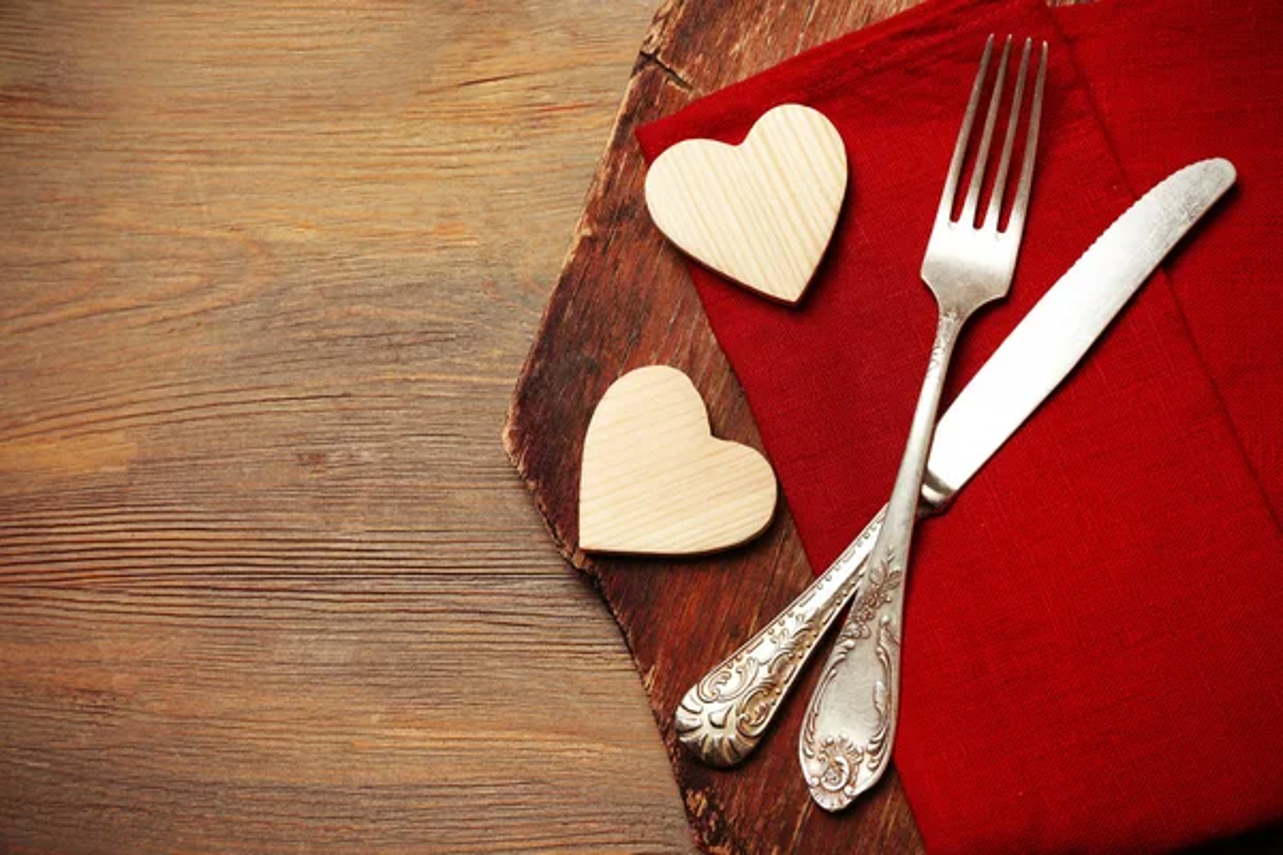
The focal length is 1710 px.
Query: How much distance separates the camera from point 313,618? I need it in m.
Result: 0.497
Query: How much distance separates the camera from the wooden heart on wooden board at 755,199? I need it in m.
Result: 0.454
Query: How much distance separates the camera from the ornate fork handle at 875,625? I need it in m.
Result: 0.430
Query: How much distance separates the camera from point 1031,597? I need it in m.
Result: 0.428
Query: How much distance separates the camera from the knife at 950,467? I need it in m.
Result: 0.432
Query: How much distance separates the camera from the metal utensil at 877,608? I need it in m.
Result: 0.430
